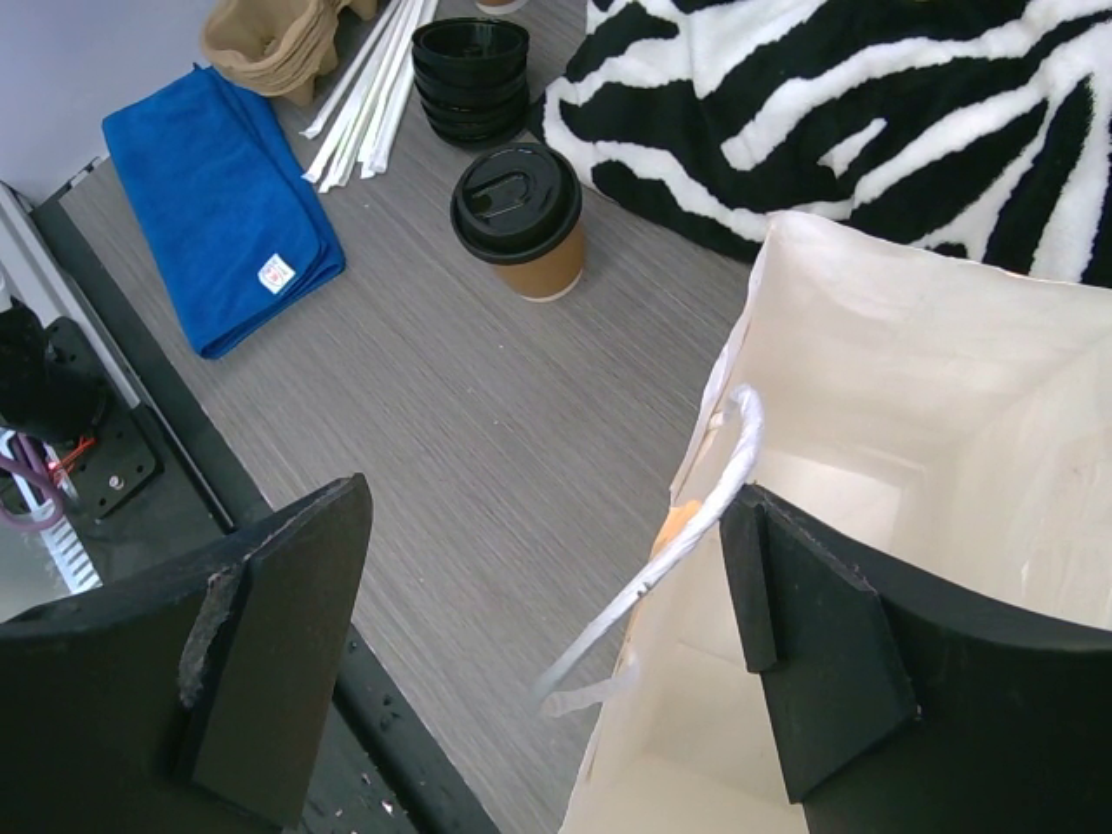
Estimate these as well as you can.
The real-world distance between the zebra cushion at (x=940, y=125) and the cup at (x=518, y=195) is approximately 23.8 centimeters.
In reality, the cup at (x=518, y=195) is 10.3 centimeters wide.
